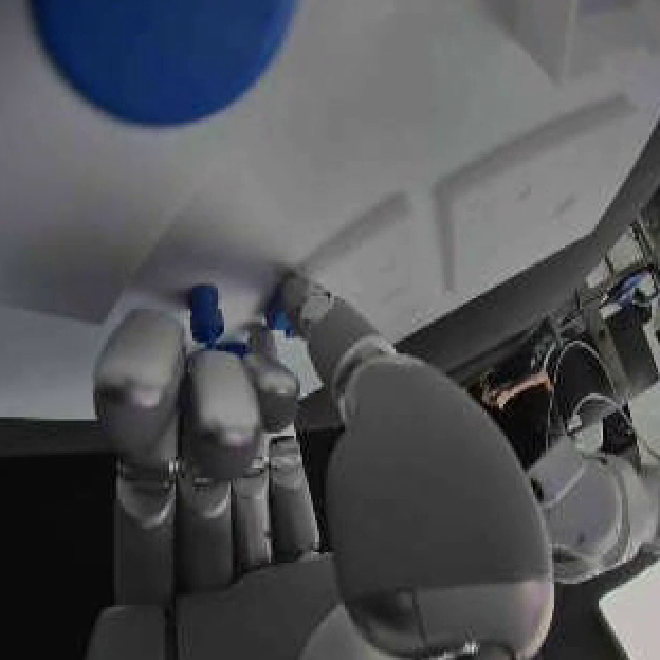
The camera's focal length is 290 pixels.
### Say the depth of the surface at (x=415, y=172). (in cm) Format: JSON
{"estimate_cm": 10.4}

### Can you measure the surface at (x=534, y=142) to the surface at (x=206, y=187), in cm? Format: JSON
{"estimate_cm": 13.1}

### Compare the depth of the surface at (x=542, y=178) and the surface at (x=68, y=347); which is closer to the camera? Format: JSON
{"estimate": "surface at (x=68, y=347)"}

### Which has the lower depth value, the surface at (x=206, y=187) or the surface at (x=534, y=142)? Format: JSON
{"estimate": "surface at (x=206, y=187)"}

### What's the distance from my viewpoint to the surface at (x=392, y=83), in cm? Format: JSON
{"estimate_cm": 7.2}

